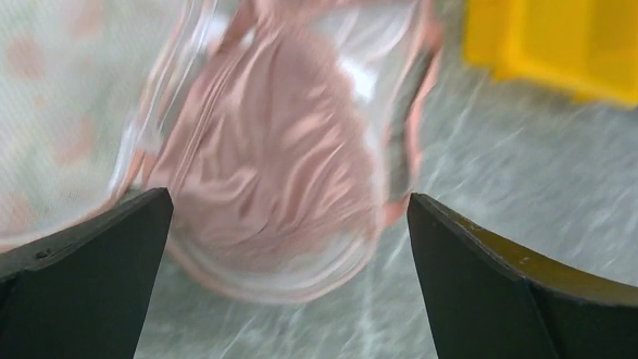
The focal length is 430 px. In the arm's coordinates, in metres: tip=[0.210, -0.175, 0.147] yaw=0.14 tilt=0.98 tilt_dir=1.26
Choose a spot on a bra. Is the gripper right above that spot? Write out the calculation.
Bra: at (274, 118)
Spot straight below the gripper: (187, 173)
Error right in the image: about 0.053 m
Error up in the image: about 0.034 m
Image right, in the arm's axes = (cos(yaw), sin(yaw)) = (cos(0.14), sin(0.14)) = (0.990, 0.140)
Image up, in the arm's axes = (-sin(yaw), cos(yaw)) = (-0.140, 0.990)
Move = error right * image right + error up * image up = 0.053 * (0.990, 0.140) + 0.034 * (-0.140, 0.990) = (0.048, 0.041) m
Goal = tip + move = (0.210, -0.175) + (0.048, 0.041) = (0.258, -0.134) m
Distance to move = sqrt(0.048^2 + 0.041^2) = 0.063 m
Lined up (within 0.02 m)? 0.063 >= 0.02, so no
